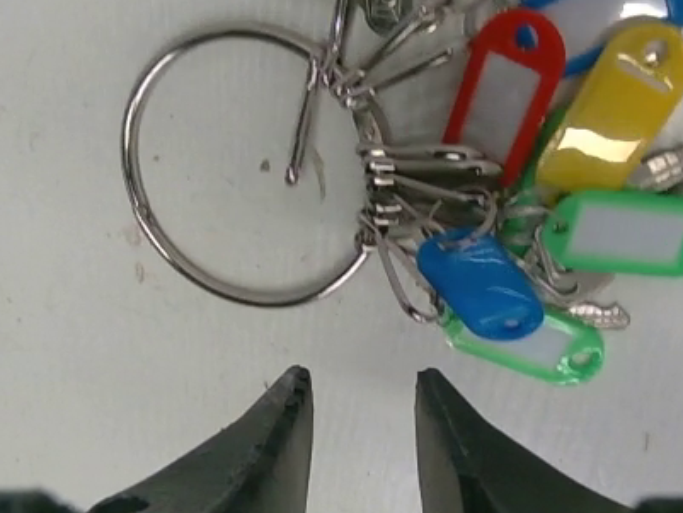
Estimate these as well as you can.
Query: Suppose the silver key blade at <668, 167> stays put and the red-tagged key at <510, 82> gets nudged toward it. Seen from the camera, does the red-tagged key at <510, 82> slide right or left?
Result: right
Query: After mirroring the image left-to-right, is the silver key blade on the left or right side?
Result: left
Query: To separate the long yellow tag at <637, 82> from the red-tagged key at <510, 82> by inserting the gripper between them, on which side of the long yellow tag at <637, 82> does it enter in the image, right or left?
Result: left
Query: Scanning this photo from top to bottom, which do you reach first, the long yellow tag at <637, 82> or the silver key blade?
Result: the long yellow tag
